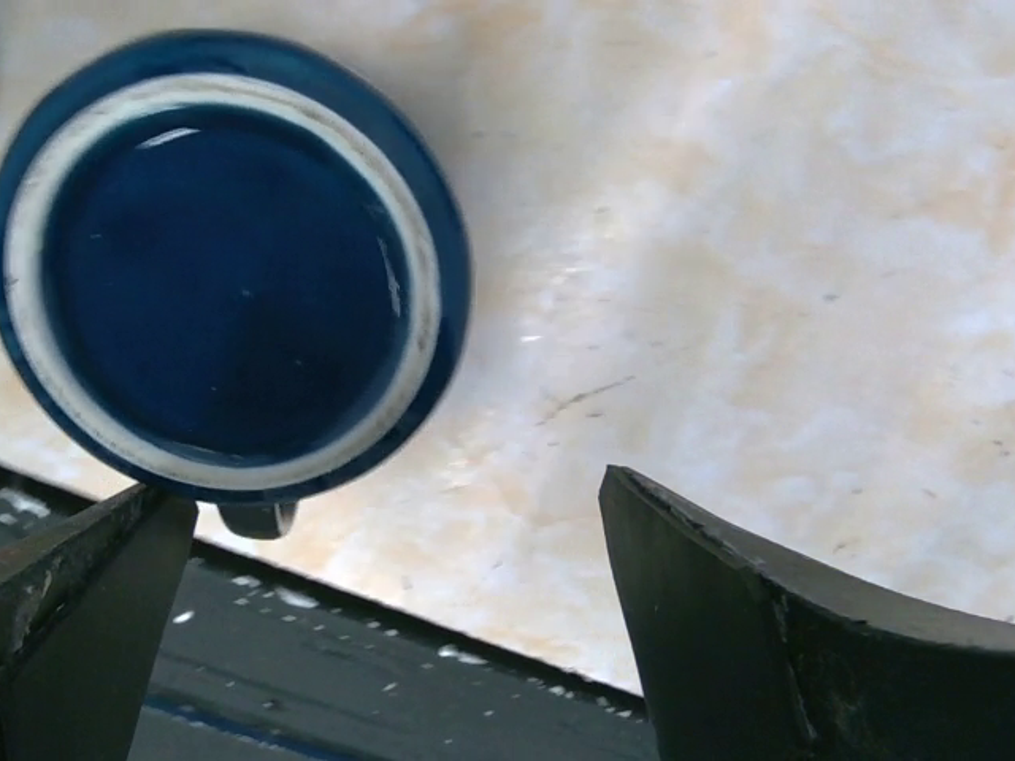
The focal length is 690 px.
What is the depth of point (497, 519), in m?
0.229
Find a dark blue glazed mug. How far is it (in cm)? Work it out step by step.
Position in the image: (229, 246)
Edges: (52, 92), (403, 443)
Size in the image = √((403 − 52)² + (443 − 92)²) = 496 px
Physical size ≈ 7.7 cm
Depth = focal length × physical size / size in the image = 690 × 7.7 / 496 = 10.7 cm
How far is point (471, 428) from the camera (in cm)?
21.6
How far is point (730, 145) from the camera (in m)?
0.189
